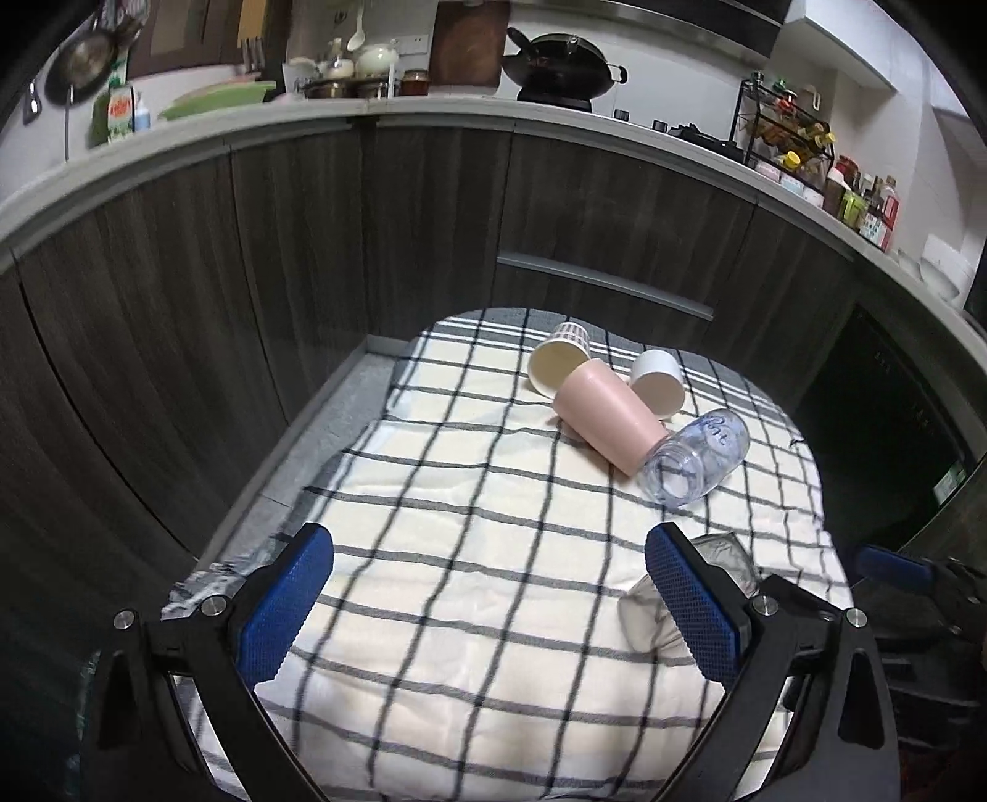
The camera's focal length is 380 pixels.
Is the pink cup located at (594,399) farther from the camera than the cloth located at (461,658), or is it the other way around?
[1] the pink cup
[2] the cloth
1
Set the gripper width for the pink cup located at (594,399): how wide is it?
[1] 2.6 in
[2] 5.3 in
1
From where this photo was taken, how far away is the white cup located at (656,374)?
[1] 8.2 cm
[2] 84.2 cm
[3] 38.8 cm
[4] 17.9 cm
3
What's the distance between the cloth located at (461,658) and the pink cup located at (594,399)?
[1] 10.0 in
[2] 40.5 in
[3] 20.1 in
1
